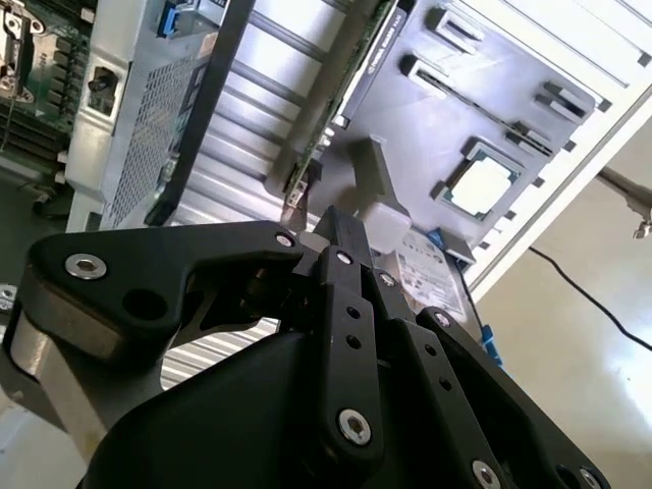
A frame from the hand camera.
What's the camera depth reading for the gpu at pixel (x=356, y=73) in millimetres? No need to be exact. The range from the camera to the gpu at pixel (x=356, y=73) is 253 millimeters.
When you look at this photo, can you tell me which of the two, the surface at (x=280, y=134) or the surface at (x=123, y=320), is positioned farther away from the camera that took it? Depth comparison of the surface at (x=280, y=134) and the surface at (x=123, y=320): the farther is the surface at (x=280, y=134).
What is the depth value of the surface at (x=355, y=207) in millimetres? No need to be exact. The surface at (x=355, y=207) sits 368 millimeters from the camera.
